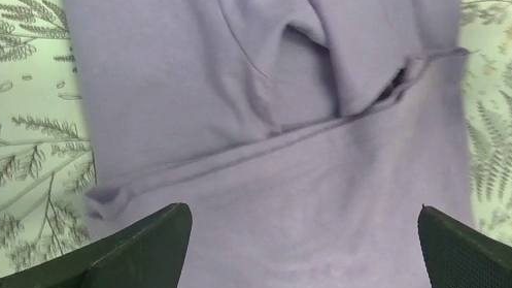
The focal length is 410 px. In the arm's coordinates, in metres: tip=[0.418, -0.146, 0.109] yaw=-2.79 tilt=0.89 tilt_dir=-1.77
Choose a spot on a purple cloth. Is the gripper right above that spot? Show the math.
Purple cloth: at (241, 40)
Going straight down, the gripper lands at: (220, 180)
Gap right in the picture ≈ 0.014 m
Gap up in the picture ≈ 0.074 m
Picture right, in the arm's axes = (cos(yaw), sin(yaw)) = (cos(-2.79), sin(-2.79)) = (-0.939, -0.344)
Picture up, in the arm's axes = (-sin(yaw), cos(yaw)) = (0.344, -0.939)
Move = gap right · picture right + gap up · picture up = 0.014 · (-0.939, -0.344) + 0.074 · (0.344, -0.939) = (0.012, -0.074) m
Target = tip + move = (0.418, -0.146) + (0.012, -0.074) = (0.430, -0.220) m
Distance to move = √(0.012² + (-0.074)²) = 0.075 m
Lined up (within 0.02 m)? 0.075 ≥ 0.02, so no
